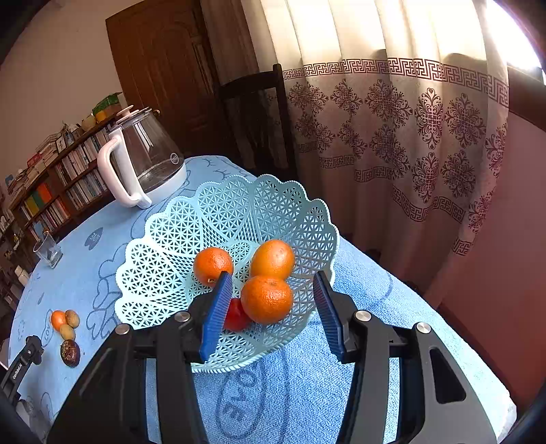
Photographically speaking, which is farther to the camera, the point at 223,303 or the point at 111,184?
the point at 111,184

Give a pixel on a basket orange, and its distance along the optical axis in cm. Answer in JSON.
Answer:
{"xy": [266, 300], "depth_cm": 14.1}

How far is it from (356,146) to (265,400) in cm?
73.8

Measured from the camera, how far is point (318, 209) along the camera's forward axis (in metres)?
0.19

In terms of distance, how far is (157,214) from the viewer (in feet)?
0.76

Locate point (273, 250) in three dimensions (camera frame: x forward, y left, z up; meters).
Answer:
(0.180, -0.003, -0.023)

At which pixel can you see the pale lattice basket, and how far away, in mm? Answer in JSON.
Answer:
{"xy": [164, 260], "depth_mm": 222}

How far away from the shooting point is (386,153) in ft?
2.10

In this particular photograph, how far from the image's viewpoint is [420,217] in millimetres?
503

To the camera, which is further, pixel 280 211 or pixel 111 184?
pixel 111 184

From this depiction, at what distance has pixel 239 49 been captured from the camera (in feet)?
3.42

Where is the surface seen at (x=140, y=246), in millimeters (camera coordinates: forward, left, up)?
(209, 151, -26)

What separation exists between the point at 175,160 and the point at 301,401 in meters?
0.43

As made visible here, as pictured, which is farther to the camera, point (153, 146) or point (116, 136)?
point (153, 146)

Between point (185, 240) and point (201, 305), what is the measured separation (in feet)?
0.59

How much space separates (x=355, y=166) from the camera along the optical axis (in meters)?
0.71

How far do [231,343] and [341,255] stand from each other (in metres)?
0.13

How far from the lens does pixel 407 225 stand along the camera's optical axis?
54.9 cm

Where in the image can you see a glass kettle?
(143, 161)

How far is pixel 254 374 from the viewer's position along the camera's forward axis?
0.13 metres
